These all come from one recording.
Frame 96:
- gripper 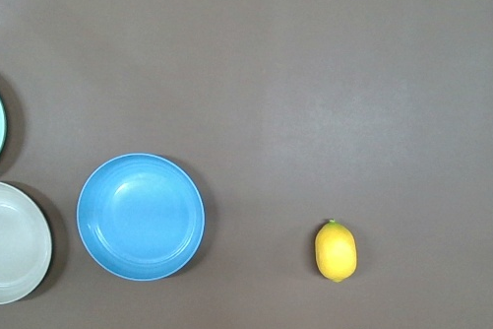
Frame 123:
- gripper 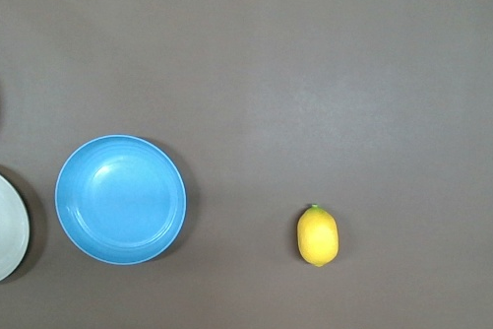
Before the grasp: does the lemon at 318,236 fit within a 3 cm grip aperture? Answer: no
